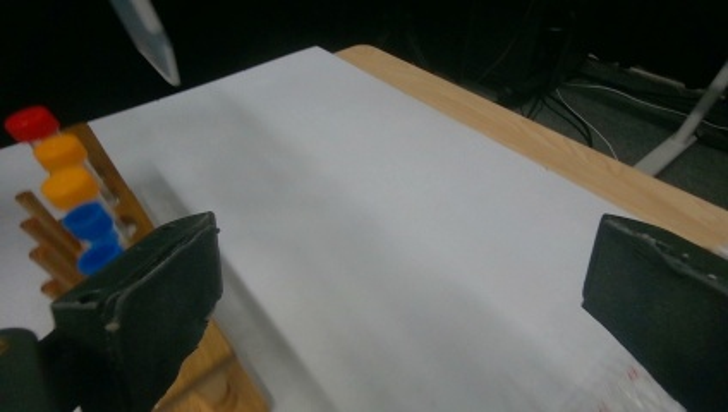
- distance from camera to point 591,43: 185 cm
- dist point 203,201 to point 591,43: 214 cm
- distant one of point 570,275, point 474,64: Point 474,64
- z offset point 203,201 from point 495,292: 7 cm
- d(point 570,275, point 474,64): 141 cm
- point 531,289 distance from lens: 27 cm
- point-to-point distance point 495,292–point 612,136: 156 cm
